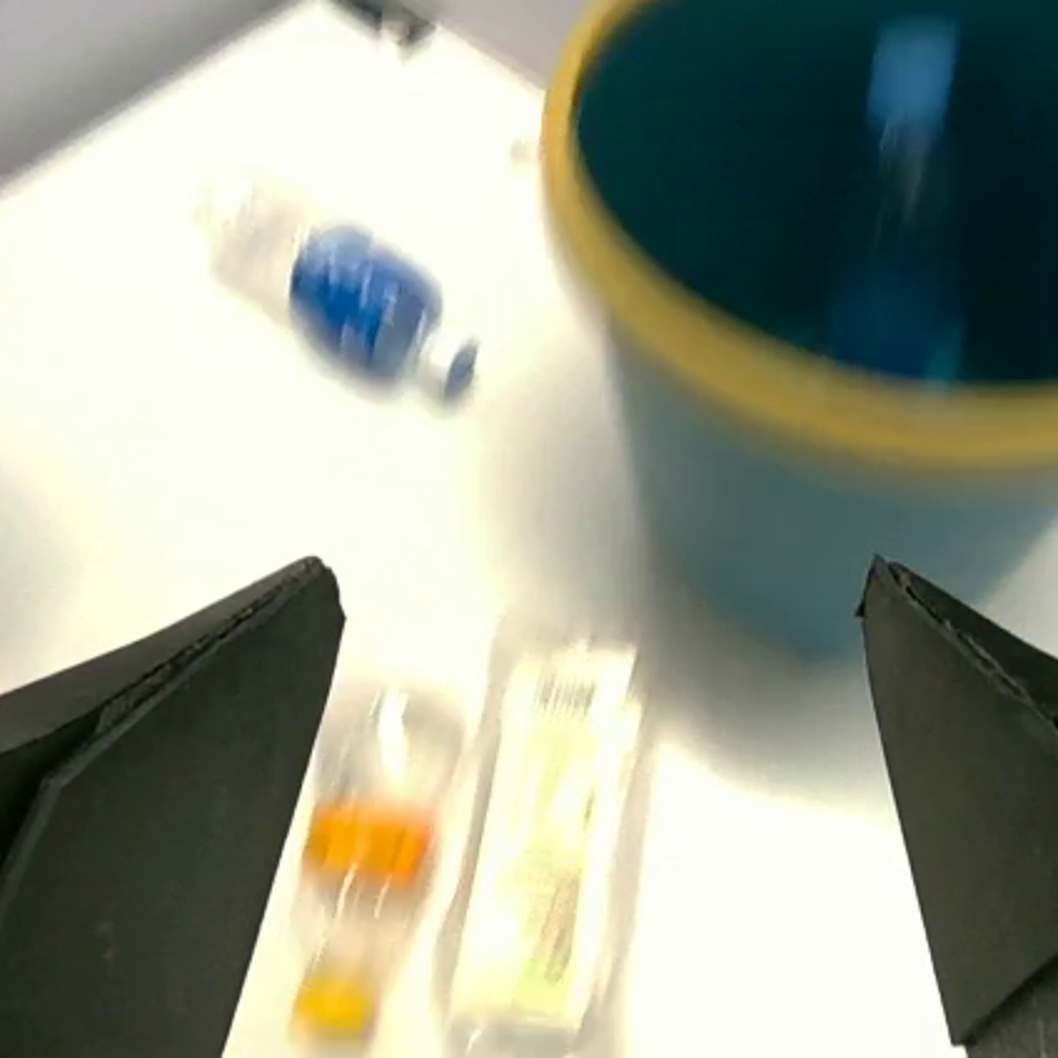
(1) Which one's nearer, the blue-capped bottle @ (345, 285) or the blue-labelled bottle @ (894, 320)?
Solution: blue-labelled bottle
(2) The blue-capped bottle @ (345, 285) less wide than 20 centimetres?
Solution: yes
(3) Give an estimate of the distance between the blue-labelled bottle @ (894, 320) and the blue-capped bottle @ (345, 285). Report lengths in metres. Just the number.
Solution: 0.310
